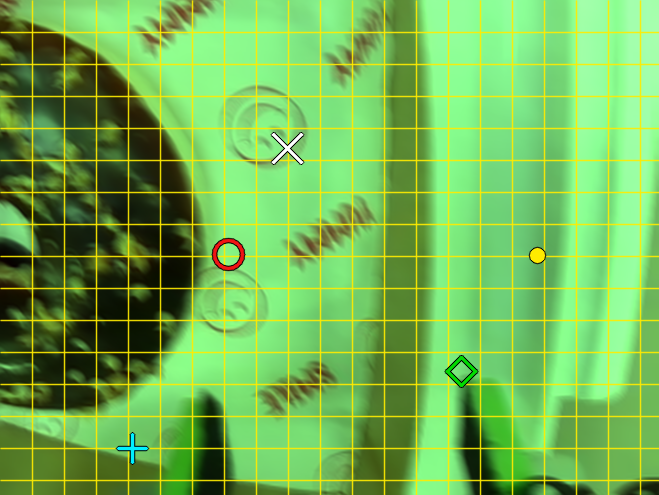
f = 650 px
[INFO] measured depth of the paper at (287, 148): 14.7 cm
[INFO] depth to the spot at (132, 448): 16.9 cm
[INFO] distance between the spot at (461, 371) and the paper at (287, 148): 7.3 cm
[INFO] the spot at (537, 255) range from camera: 15.0 cm
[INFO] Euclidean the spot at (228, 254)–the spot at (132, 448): 6.3 cm
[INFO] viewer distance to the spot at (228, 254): 15.7 cm
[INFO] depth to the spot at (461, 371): 16.8 cm
